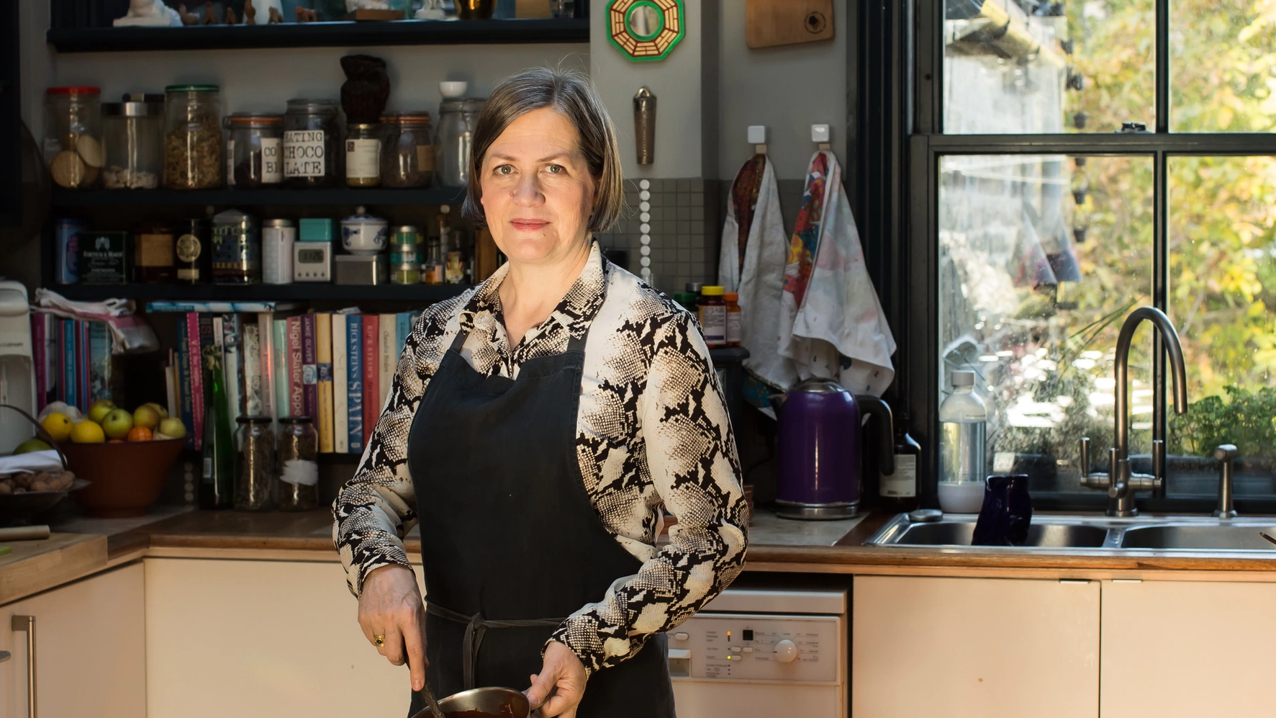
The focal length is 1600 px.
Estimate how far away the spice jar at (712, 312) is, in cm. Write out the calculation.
Edges: (711, 284), (711, 346)
Actual size ≈ 12.2 cm
Apparent size = 346 - 284 = 62 px
Distance = focal length · actual size / apparent size = 1600 · 12.2 / 62 = 314.8 cm
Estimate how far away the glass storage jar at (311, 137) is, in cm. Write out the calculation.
Edges: (310, 98), (310, 187)
Actual size ≈ 19.0 cm
Apparent size = 187 - 98 = 89 px
Distance = focal length · actual size / apparent size = 1600 · 19.0 / 89 = 341.6 cm
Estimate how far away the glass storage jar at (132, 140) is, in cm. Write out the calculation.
Edges: (131, 93), (131, 188)
Actual size ≈ 20.8 cm
Apparent size = 188 - 93 = 95 px
Distance = focal length · actual size / apparent size = 1600 · 20.8 / 95 = 350.3 cm
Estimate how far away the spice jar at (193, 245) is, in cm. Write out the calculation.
Edges: (193, 218), (193, 282)
Actual size ≈ 14.1 cm
Apparent size = 282 - 218 = 64 px
Distance = focal length · actual size / apparent size = 1600 · 14.1 / 64 = 352.5 cm
